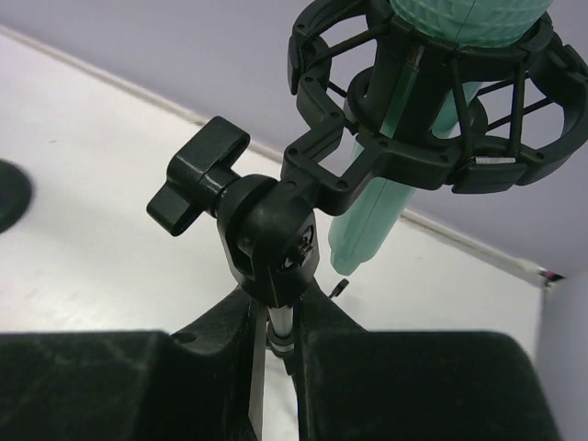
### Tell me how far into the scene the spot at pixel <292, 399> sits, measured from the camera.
The spot at pixel <292, 399> sits about 13.9 inches away.

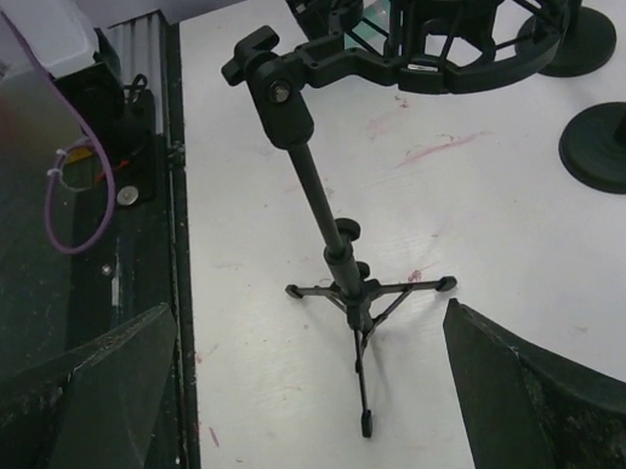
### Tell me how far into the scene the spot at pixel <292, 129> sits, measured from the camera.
The spot at pixel <292, 129> sits about 7.9 inches away.

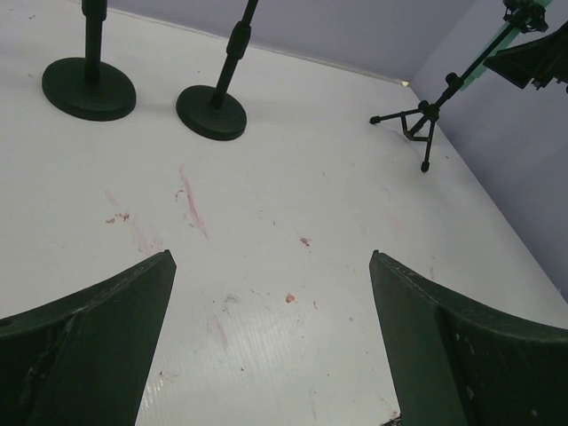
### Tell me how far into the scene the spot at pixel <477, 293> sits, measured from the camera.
The spot at pixel <477, 293> sits about 22.9 inches away.

